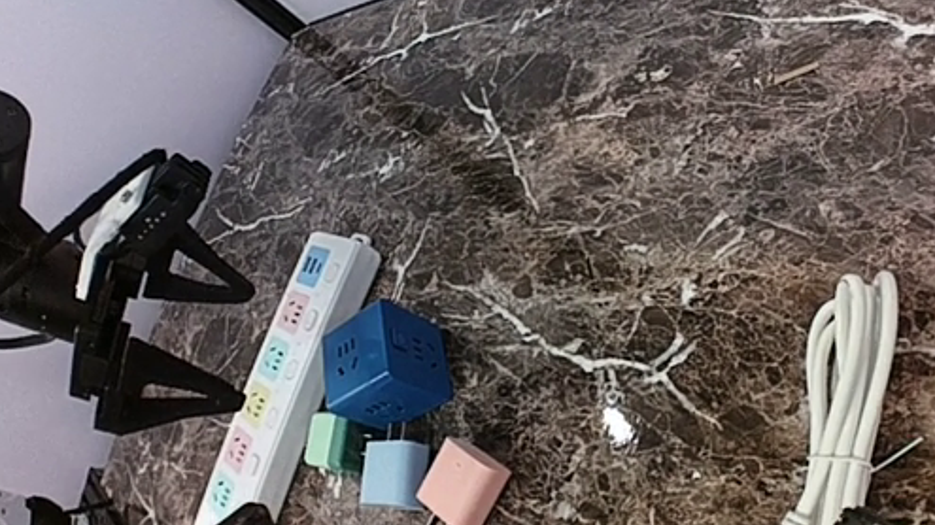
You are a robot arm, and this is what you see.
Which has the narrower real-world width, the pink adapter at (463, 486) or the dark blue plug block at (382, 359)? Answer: The pink adapter
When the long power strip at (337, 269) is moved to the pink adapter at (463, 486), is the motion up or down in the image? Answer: Down
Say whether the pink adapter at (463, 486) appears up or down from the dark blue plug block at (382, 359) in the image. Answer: Down
